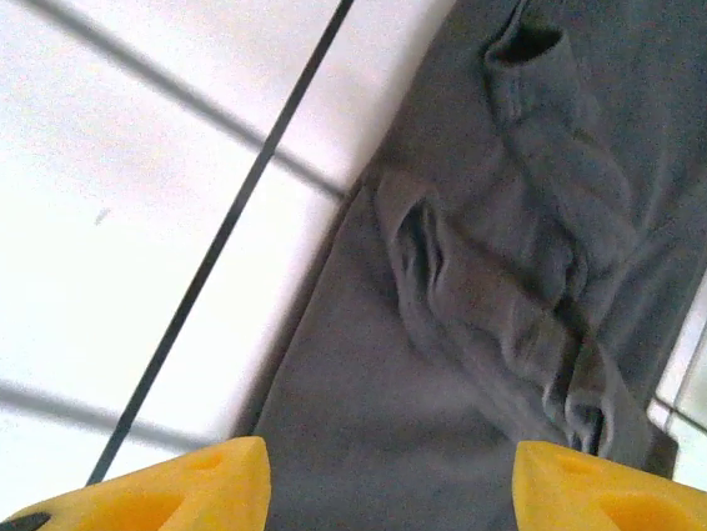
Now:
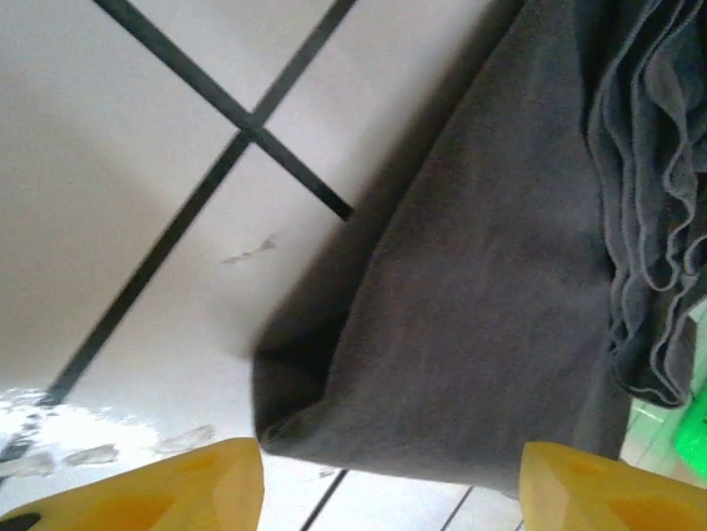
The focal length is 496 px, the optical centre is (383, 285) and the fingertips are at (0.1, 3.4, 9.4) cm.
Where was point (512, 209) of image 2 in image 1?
[360, 421]
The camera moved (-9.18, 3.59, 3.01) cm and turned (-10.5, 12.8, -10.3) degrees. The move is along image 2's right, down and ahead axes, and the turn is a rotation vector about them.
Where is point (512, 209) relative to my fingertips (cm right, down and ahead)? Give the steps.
In image 1: (360, 421)
Lens distortion: small
Corrected for the turn = (360, 421) rotated by (10.5, -12.8, 10.3) degrees = (232, 314)
Disparity in x = 232 - 512 = -280 px
Pixels from centre = 232 - 383 = -151 px
Depth = (focal length × move right - pixels from centre × move ahead) / disparity = (496 × (-9.18) - (-151) × 3.01) / (-280) = (-4553.28 - (-454.51)) / (-280) = -4098.77 / (-280) = 14.6 cm
Right of the camera = (x - centre x) × depth / focal length = (512 - 383) × 14.6 / 496 = 3.8 cm
Down from the camera = (y - centre y) × depth / focal length = (209 - 285) × 14.6 / 496 = -2.2 cm
From the fingertips = (right, down, depth) - fingertips = (3.8, -2.2, 14.6) - (0.1, 3.4, 9.4) = (3.7, -5.6, 5.2) cm
Would the fingertips close on that exact spot? no
